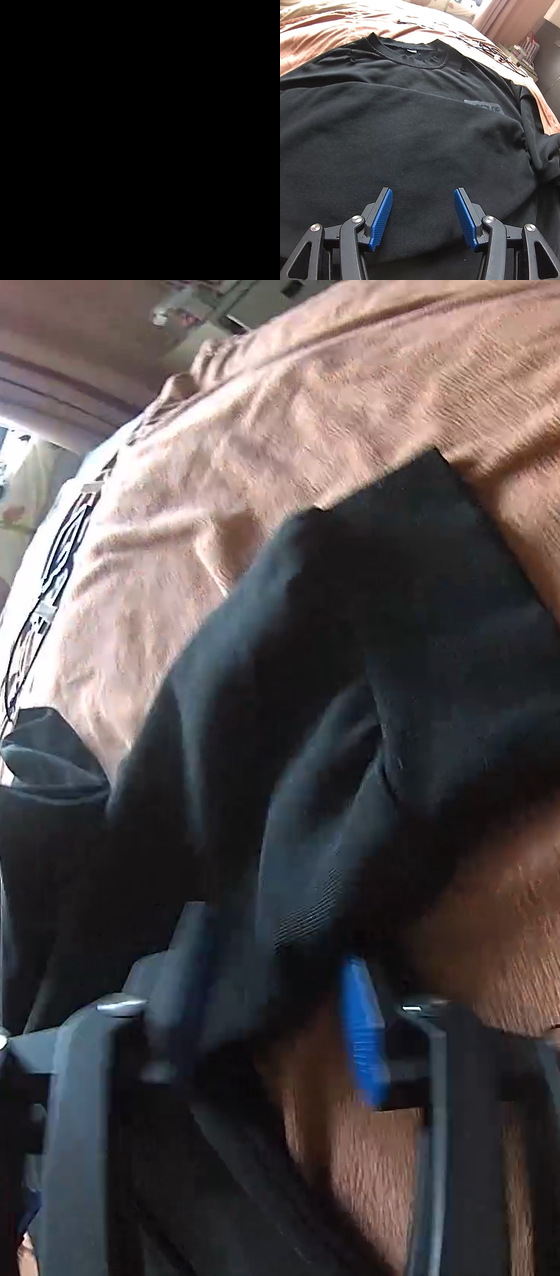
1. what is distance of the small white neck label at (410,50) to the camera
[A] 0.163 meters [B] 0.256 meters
B
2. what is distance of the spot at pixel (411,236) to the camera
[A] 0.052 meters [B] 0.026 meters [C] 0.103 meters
C
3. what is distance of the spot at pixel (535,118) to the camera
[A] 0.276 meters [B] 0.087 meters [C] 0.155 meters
A
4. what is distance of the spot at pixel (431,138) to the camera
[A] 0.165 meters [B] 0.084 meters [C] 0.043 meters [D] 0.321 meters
A
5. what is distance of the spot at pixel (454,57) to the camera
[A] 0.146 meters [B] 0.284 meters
B
